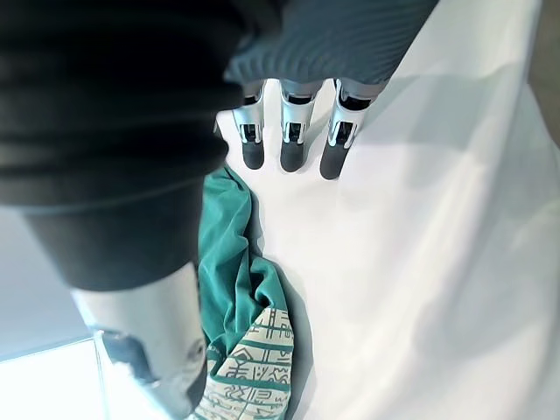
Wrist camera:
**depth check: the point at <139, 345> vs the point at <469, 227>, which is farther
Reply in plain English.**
It's the point at <469, 227>.

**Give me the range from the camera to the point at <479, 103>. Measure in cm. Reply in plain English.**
Around 11 centimeters.

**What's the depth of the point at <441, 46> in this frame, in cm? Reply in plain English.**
Looks like 11 centimeters.

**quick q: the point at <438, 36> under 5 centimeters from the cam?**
No.

